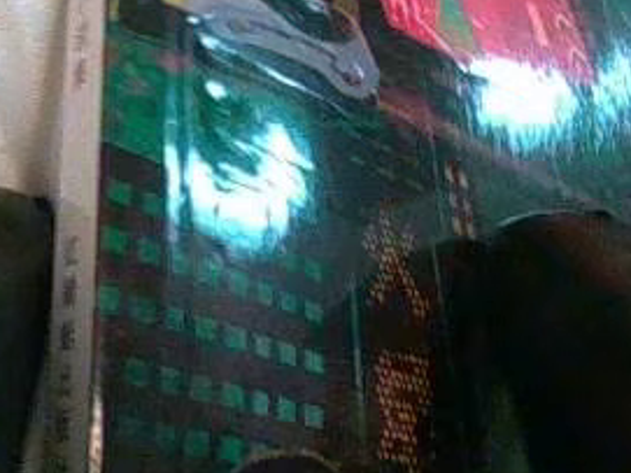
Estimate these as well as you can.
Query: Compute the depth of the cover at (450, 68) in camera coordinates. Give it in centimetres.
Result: 11.1 centimetres
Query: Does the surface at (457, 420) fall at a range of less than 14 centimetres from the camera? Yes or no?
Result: yes
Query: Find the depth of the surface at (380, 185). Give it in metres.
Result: 0.100 metres
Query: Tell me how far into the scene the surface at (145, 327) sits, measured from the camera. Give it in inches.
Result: 3.2 inches
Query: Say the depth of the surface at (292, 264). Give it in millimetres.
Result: 91 millimetres
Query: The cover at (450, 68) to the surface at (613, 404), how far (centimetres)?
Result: 4.9 centimetres
